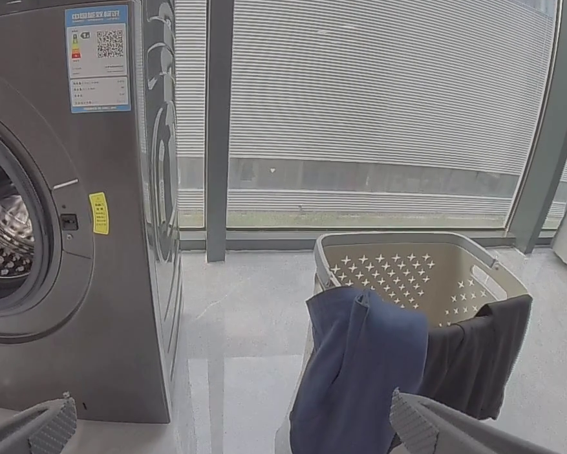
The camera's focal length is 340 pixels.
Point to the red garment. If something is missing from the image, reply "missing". missing
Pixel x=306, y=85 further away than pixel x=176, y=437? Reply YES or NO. YES
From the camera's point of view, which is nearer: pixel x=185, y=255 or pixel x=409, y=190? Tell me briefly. Out of pixel x=185, y=255 and pixel x=409, y=190, closest to the camera is pixel x=185, y=255.
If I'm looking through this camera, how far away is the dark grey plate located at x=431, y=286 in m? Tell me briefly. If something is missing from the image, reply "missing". missing
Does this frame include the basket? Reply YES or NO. YES
